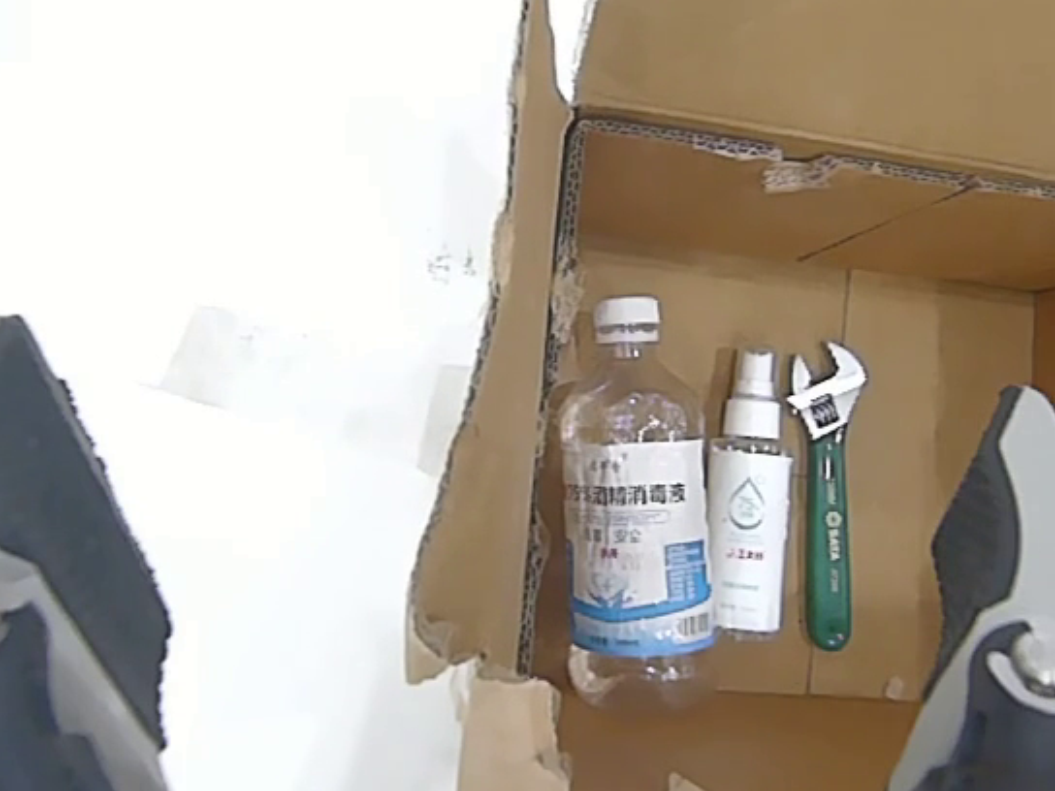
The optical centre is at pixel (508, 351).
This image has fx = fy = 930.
Provide the 3D position vector of the bottle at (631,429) in the camera's frame, axes x right, y down, z forward, in centimeters. Answer: [4.5, 3.3, 40.2]
Write the position of the white label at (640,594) relative to the camera as x, y, z, in centimeters, using the axes x right, y down, z forward. Answer: [4.8, 10.2, 39.0]
